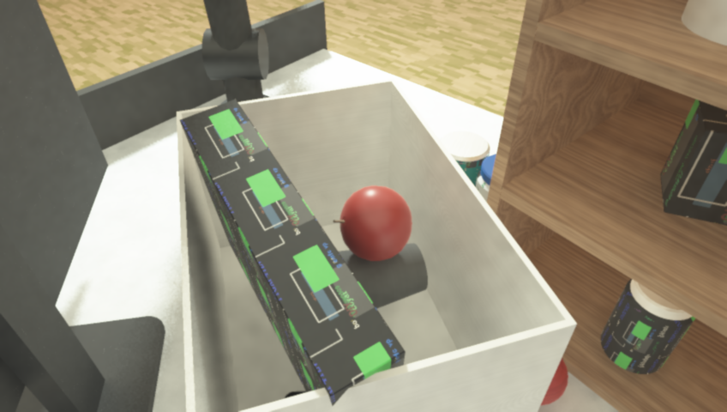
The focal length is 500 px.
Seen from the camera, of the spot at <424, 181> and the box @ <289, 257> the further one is the spot at <424, 181>.
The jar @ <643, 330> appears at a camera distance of 49.4 cm.
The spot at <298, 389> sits 54.3 cm from the camera.
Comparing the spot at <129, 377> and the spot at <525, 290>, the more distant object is the spot at <129, 377>.
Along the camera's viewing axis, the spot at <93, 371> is 52.6 cm out.
